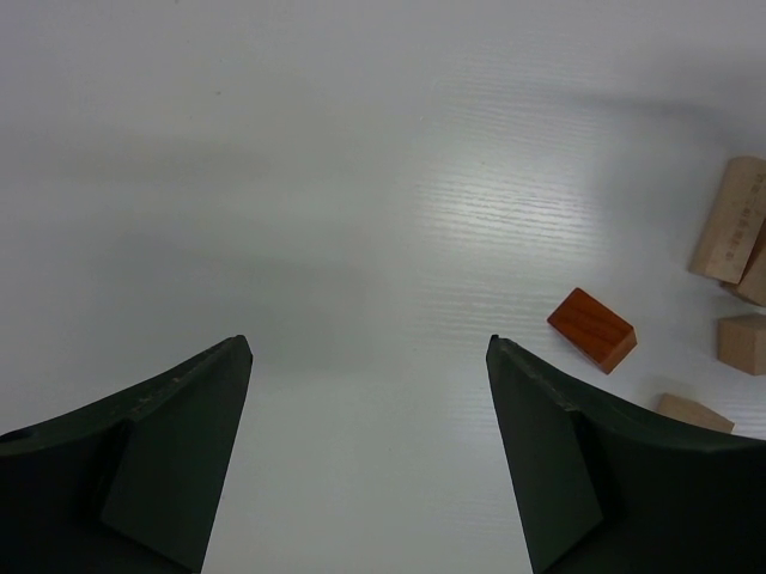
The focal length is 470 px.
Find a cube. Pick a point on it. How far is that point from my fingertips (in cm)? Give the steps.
Where the fingertips would meet: pixel (366, 346), depth ≈ 14.9 cm
Cube: pixel (740, 334), depth ≈ 29.2 cm
Forward = object depth - fingertip depth = 29.2 - 14.9 = 14.3 cm
Right of the fingertips ≈ 22.9 cm
Down from the fingertips ≈ 1.1 cm
Total distance = sqrt(forward^2 + right^2 + down^2) = sqrt(14.3^2 + 22.9^2 + 1.1^2) = 27.0 cm
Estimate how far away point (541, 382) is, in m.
0.101
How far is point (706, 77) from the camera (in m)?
0.279
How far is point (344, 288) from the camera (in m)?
0.291
